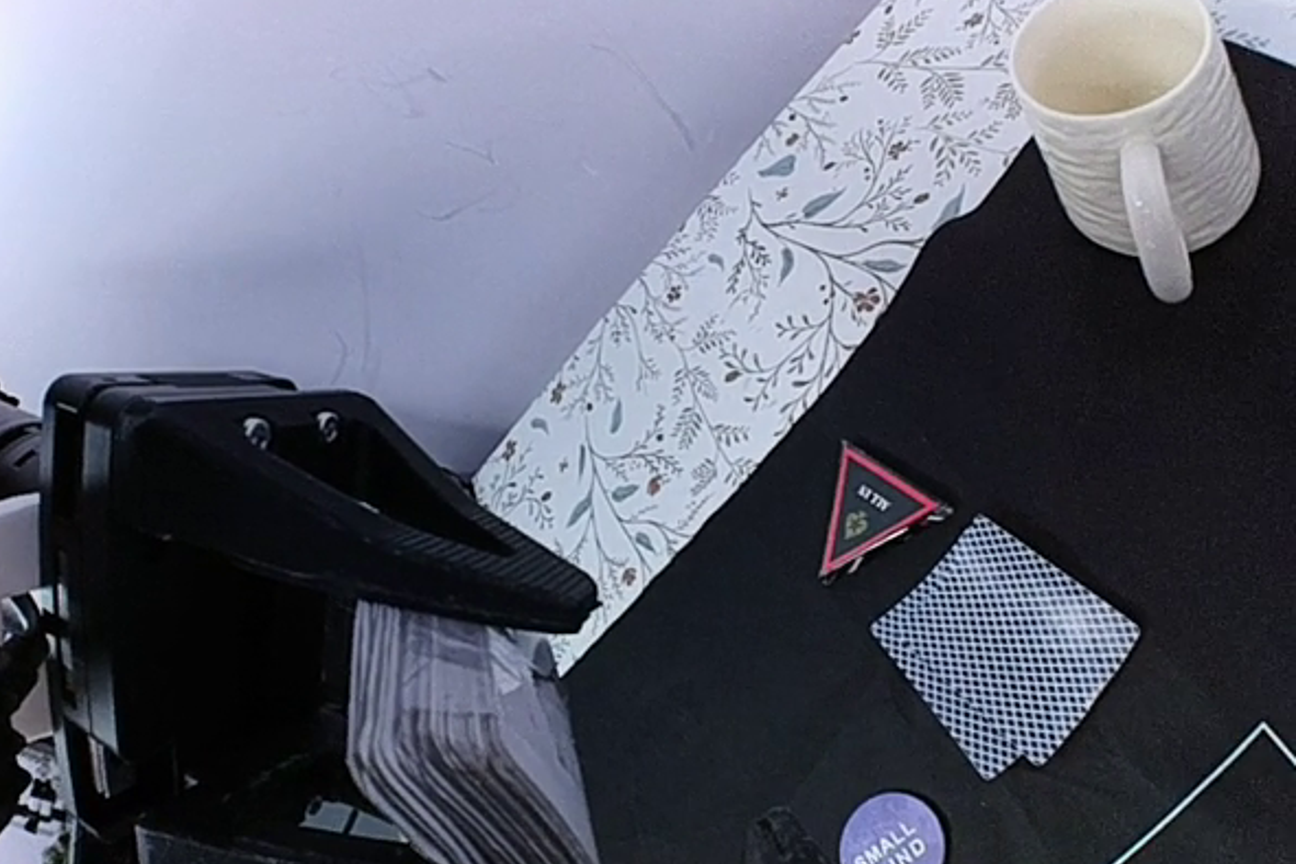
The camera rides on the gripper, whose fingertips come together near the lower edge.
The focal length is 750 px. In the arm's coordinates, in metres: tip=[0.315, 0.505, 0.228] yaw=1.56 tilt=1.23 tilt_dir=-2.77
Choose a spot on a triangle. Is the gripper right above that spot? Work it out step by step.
Triangle: at (880, 505)
Where the gripper would land: (1038, 840)
Gap right in the image ≈ -0.032 m
Gap up in the image ≈ 0.155 m
Image right, in the arm's axes = (cos(yaw), sin(yaw)) = (cos(1.56), sin(1.56)) = (0.011, 1.000)
Image up, in the arm's axes = (-sin(yaw), cos(yaw)) = (-1.000, 0.011)
Move = gap right · image right + gap up · image up = -0.032 · (0.011, 1.000) + 0.155 · (-1.000, 0.011) = (-0.155, -0.030) m
Goal = tip + move = (0.315, 0.505) + (-0.155, -0.030) = (0.160, 0.475) m
Distance to move = √((-0.155)² + (-0.030)²) = 0.158 m
Lined up (within 0.02 m)? 0.158 ≥ 0.02, so no
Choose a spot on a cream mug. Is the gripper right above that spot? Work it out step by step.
Cream mug: at (1117, 66)
Where the gripper would land: (1038, 840)
Gap right in the image ≈ 0.167 m
Gap up in the image ≈ 0.272 m
Image right, in the arm's axes = (cos(yaw), sin(yaw)) = (cos(1.56), sin(1.56)) = (0.011, 1.000)
Image up, in the arm's axes = (-sin(yaw), cos(yaw)) = (-1.000, 0.011)
Move = gap right · image right + gap up · image up = 0.167 · (0.011, 1.000) + 0.272 · (-1.000, 0.011) = (-0.270, 0.170) m
Goal = tip + move = (0.315, 0.505) + (-0.270, 0.170) = (0.045, 0.675) m
Distance to move = √((-0.270)² + 0.170²) = 0.319 m
Lined up (within 0.02 m)? 0.319 ≥ 0.02, so no
